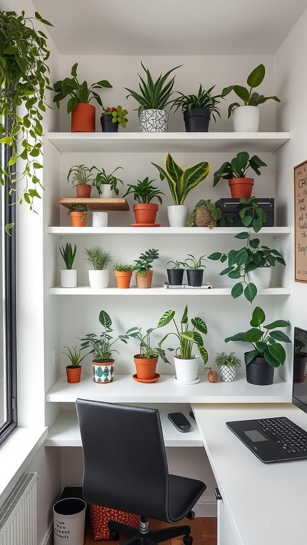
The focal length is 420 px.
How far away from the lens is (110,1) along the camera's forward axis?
77.2 inches

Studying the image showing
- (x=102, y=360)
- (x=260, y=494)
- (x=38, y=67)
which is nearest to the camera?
(x=260, y=494)

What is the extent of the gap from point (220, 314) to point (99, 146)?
1.21 metres

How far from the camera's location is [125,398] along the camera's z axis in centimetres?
212

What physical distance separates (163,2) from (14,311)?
65.0 inches

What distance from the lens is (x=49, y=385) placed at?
2244 mm

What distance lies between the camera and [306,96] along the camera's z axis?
2.04 metres

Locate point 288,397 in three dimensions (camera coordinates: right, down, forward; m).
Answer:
(0.68, 0.64, 2.11)

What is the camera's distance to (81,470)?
253 cm

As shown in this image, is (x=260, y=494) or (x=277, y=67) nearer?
(x=260, y=494)

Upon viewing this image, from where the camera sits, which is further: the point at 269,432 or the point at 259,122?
the point at 259,122

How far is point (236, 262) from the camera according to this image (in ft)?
7.13

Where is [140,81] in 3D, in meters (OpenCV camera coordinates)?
(-0.07, -1.14, 2.48)

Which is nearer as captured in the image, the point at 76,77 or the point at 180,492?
the point at 180,492

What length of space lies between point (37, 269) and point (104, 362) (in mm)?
658

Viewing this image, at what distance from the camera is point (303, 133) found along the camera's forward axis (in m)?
2.07

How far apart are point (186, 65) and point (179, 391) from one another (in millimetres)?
1889

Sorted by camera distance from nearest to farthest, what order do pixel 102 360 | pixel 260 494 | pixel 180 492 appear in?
1. pixel 260 494
2. pixel 180 492
3. pixel 102 360

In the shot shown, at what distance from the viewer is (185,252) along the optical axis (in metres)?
2.51

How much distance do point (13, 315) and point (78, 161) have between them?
40.2 inches

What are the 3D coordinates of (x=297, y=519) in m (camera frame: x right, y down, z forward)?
(0.42, 0.72, 1.21)

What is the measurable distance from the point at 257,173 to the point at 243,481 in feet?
5.26

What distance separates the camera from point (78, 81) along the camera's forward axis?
249 centimetres
